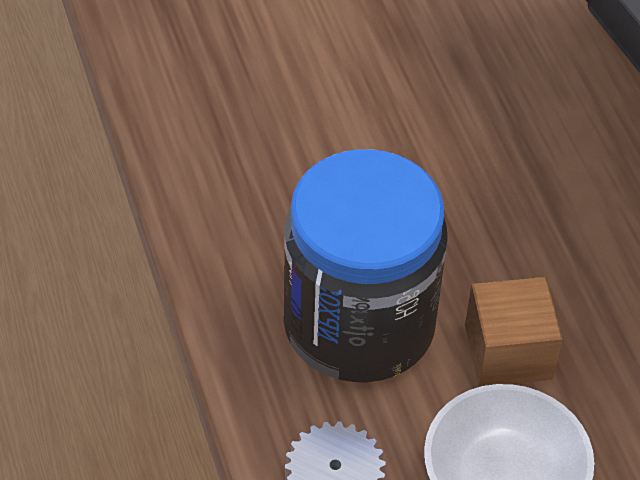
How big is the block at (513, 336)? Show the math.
True span ≈ 5.0 cm
Endpoints: (508, 280), (518, 382)
Apparent span = sqrt((518 - 508)^2 + (382 - 280)^2) = 102 px
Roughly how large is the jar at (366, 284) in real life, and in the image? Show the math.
True span ≈ 11.2 cm
Endpoints: (366, 149), (366, 381)
Apparent span = 381 - 149 = 232 px
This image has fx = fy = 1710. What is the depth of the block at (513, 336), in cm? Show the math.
Distance from the camera = focal length * true span / apparent span = 1710 * 5.0 / 102 = 83.8 cm
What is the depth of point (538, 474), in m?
0.79
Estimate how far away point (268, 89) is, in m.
0.94
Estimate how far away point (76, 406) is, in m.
1.53
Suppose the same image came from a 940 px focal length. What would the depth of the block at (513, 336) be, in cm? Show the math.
Distance from the camera = focal length * true span / apparent span = 940 * 5.0 / 102 = 46.1 cm
